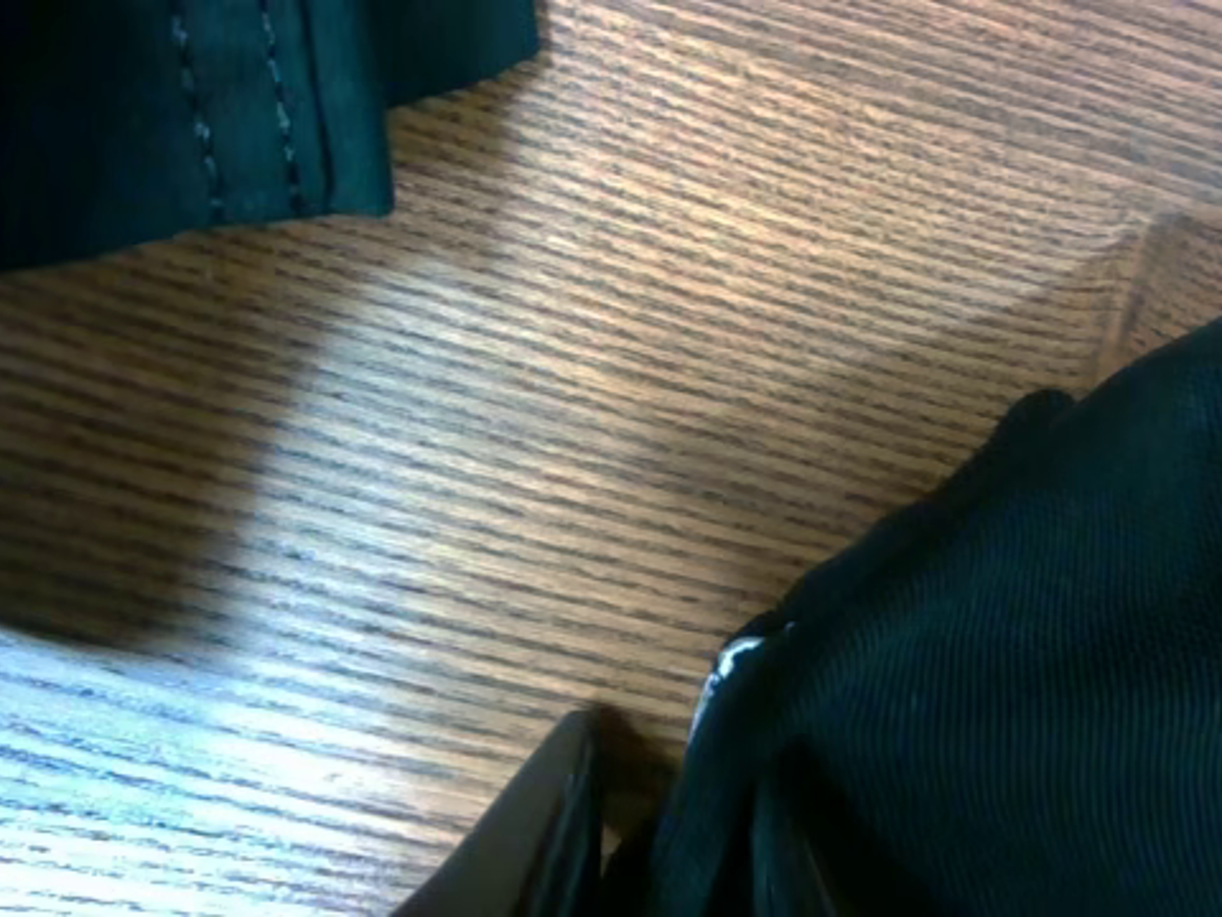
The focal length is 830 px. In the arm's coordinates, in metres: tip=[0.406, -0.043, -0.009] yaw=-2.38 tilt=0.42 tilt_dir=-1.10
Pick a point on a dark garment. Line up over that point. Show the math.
Dark garment: pixel (98, 126)
Where the gripper would land: (670, 732)
Gap right in the picture ≈ -0.047 m
Gap up in the picture ≈ 0.060 m
Picture right, in the arm's axes = (cos(yaw), sin(yaw)) = (cos(-2.38), sin(-2.38)) = (-0.724, -0.690)
Picture up, in the arm's axes = (-sin(yaw), cos(yaw)) = (0.690, -0.724)
Move = gap right * picture right + gap up * picture up = -0.047 * (-0.724, -0.690) + 0.060 * (0.690, -0.724) = (0.075, -0.011) m
Goal = tip + move = (0.406, -0.043) + (0.075, -0.011) = (0.481, -0.054) m
Length of the move = sqrt(0.075^2 + (-0.011)^2) = 0.076 m
Lined up to begin with (within 0.02 m)? 0.076 >= 0.02, so no
